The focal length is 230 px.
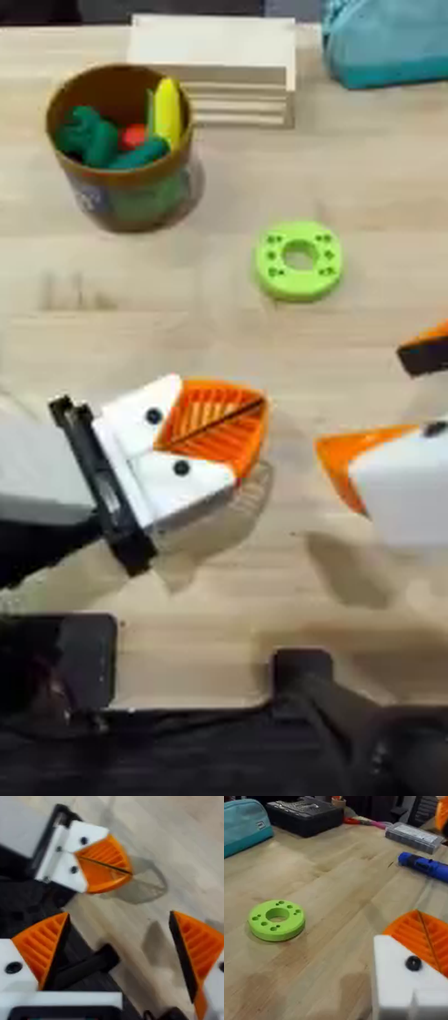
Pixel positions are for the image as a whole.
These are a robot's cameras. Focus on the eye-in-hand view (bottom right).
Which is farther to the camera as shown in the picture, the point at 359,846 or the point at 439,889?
the point at 359,846

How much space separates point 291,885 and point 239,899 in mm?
106

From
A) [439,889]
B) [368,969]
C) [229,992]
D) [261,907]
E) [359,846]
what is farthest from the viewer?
[359,846]

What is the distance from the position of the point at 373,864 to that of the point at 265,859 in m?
0.282

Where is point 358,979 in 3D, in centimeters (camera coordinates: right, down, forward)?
(3.3, 10.5, 32.8)

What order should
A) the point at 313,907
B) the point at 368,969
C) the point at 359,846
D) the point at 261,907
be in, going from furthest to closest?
the point at 359,846 > the point at 313,907 > the point at 261,907 > the point at 368,969

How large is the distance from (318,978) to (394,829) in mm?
663

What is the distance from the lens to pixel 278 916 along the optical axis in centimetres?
41.3

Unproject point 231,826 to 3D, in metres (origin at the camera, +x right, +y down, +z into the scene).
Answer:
(-0.240, -0.191, 0.564)

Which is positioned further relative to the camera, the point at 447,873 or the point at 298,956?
the point at 447,873

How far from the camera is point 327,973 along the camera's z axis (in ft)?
1.091

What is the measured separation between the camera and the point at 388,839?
80.9cm

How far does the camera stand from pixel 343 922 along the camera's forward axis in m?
0.425

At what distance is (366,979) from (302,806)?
62.8 cm

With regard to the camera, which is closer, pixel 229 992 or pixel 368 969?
pixel 229 992

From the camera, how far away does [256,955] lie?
34.7cm

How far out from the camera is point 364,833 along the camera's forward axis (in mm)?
822

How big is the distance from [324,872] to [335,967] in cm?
28.4

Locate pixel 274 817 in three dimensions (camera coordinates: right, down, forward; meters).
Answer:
(-0.189, -0.281, 0.736)

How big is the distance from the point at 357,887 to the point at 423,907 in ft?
0.521

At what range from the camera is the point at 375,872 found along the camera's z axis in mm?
598

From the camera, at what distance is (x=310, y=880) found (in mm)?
528

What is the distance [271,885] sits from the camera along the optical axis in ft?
1.620
